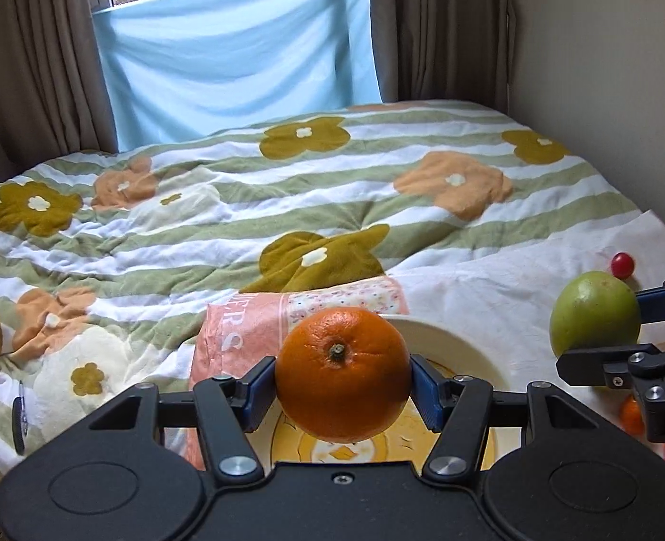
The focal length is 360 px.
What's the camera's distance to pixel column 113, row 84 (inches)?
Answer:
43.5 inches.
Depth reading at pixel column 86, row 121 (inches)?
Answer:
42.2 inches.
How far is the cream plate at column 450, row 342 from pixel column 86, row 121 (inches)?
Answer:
58.9 inches.
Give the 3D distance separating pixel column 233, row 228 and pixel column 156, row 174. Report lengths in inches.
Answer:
16.1 inches.
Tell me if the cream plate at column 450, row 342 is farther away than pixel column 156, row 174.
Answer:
No.
